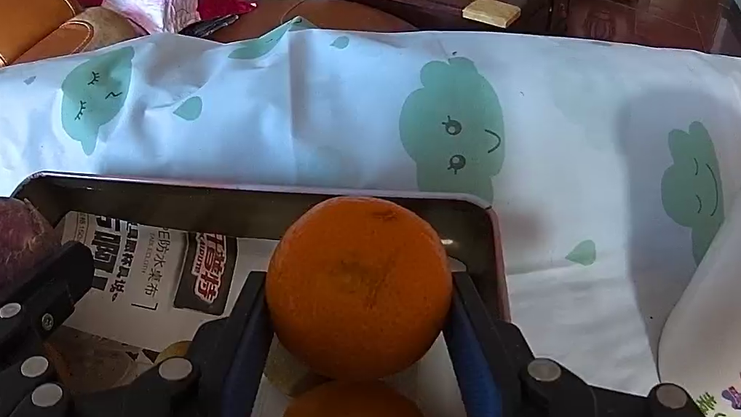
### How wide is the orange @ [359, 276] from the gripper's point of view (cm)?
I'd put it at 4.3 centimetres.

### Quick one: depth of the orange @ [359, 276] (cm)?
I'd say 9.5 centimetres.

